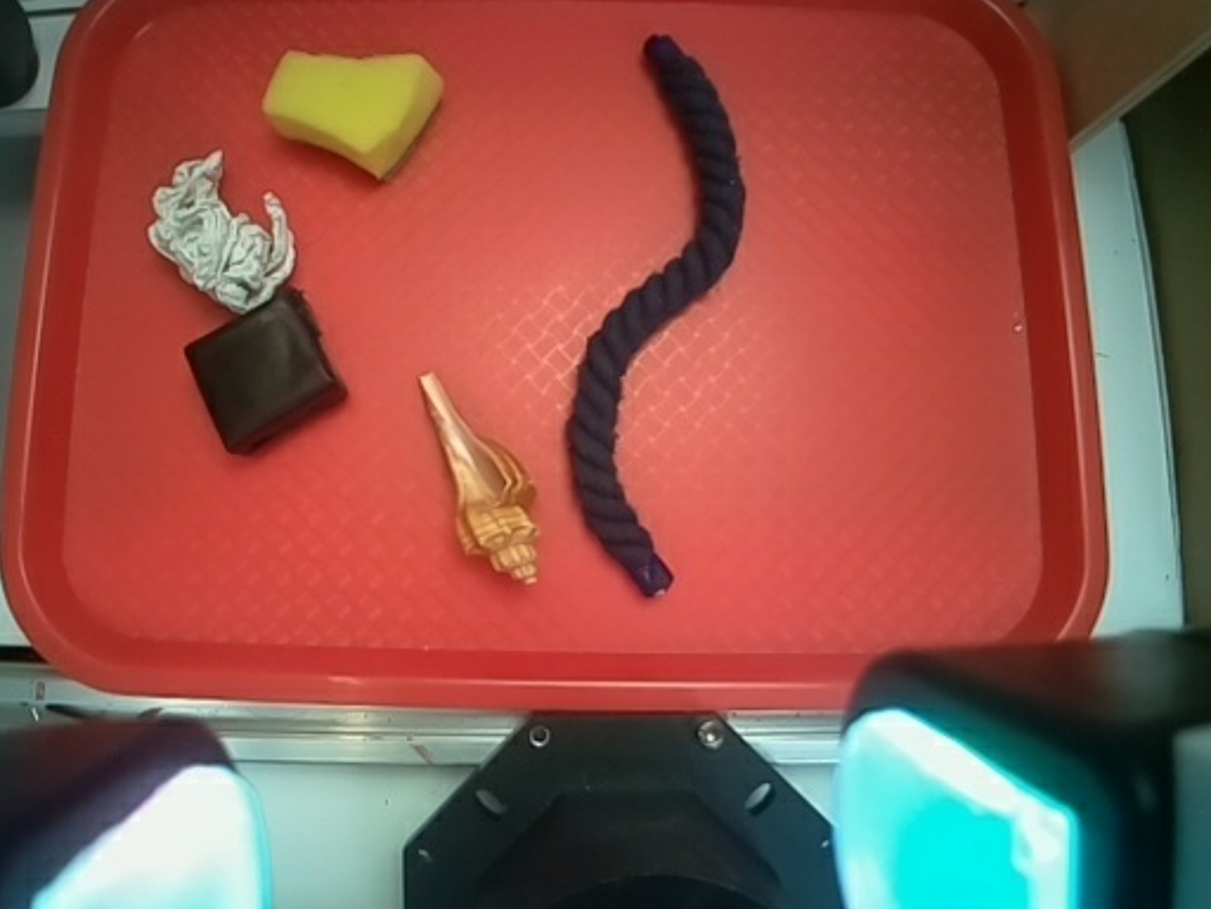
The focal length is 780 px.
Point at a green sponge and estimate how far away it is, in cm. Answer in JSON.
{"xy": [353, 110], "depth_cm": 28.3}
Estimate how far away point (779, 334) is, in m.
0.30
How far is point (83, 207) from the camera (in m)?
0.30
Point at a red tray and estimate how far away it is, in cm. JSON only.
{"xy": [547, 633], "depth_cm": 28.9}
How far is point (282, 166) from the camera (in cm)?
30.9
